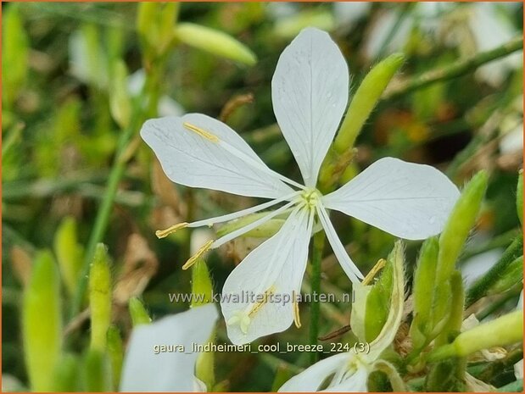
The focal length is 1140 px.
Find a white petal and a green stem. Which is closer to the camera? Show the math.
White petal: pixel (310, 97), depth ≈ 10.2 cm
Green stem: pixel (115, 180), depth ≈ 12.4 cm
Compare the depths: 10.2 < 12.4
Closer: white petal
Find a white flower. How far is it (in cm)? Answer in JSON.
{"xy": [309, 145], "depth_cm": 10.3}
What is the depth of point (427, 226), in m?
0.096
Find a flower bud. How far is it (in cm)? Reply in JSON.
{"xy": [365, 101], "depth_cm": 10.0}
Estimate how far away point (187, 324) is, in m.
0.083
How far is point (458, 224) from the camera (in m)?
0.091
